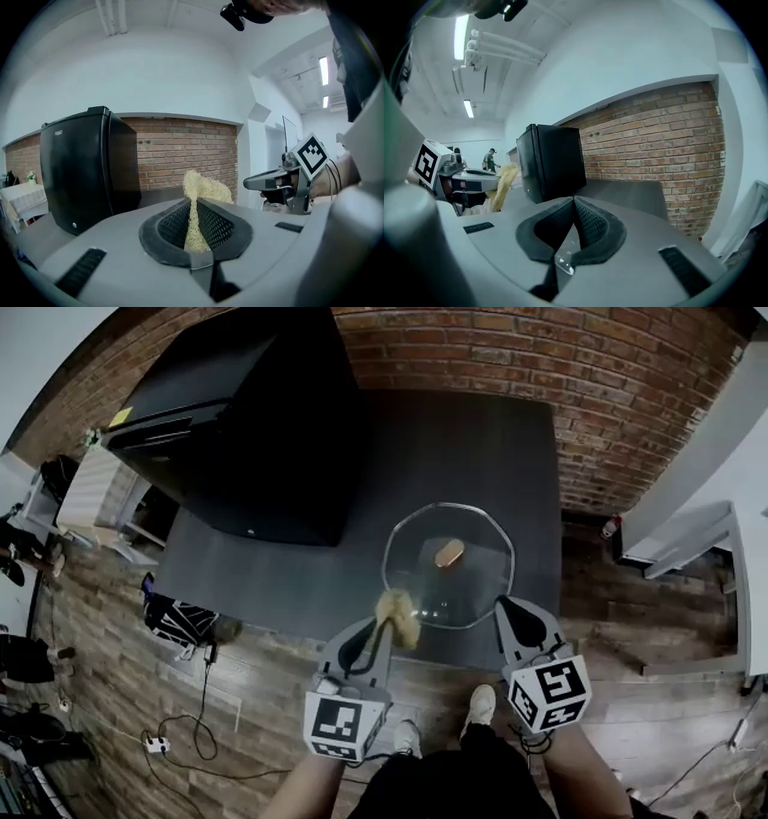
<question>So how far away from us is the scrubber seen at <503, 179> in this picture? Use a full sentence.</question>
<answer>The depth at the scrubber seen at <503, 179> is 13.9 cm.</answer>
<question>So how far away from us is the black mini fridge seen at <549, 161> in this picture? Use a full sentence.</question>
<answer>The depth at the black mini fridge seen at <549, 161> is 50.1 cm.</answer>
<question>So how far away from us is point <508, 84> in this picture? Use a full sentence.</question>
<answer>The depth at point <508, 84> is 174.7 cm.</answer>
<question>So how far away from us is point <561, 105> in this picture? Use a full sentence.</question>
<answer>The depth at point <561, 105> is 92.1 cm.</answer>
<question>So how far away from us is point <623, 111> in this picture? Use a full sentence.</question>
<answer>The depth at point <623, 111> is 66.0 cm.</answer>
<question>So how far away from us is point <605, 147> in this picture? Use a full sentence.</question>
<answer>The depth at point <605, 147> is 80.0 cm.</answer>
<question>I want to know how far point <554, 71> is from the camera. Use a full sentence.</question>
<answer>Point <554, 71> is at a depth of 96.6 cm.</answer>
